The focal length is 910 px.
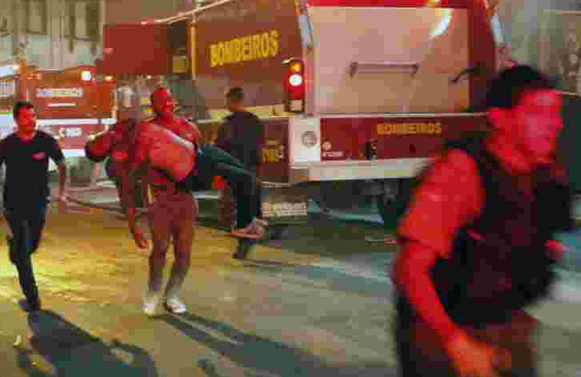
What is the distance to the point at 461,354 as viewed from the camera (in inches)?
110

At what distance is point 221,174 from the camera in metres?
8.17

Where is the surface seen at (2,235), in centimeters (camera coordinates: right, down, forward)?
(-412, 67, 1295)

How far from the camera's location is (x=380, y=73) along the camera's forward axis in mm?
10988

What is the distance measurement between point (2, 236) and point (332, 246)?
5.02m

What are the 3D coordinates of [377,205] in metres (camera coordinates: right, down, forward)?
(1.21, 0.24, 12.58)

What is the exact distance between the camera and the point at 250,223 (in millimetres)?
9793

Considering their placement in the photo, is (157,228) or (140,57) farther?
(140,57)

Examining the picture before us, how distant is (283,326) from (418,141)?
15.6 ft

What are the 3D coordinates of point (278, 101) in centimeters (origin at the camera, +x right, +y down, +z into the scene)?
(-15, -107, 1107)

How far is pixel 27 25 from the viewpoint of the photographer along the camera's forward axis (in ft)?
144

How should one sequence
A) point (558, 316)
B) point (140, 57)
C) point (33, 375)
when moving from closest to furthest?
point (33, 375) < point (558, 316) < point (140, 57)

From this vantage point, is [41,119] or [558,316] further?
[41,119]

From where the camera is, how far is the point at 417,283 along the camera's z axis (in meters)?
2.83

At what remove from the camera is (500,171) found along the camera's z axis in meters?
2.90

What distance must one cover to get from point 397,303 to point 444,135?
8.32 meters

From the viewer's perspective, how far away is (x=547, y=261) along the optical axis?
3.04 meters

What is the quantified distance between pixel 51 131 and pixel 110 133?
53.7 feet

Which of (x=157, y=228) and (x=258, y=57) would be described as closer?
(x=157, y=228)

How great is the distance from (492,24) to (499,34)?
0.16 m

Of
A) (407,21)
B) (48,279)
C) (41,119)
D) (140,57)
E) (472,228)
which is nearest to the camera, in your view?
(472,228)

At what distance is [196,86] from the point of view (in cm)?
1391

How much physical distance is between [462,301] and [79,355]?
3.91 meters
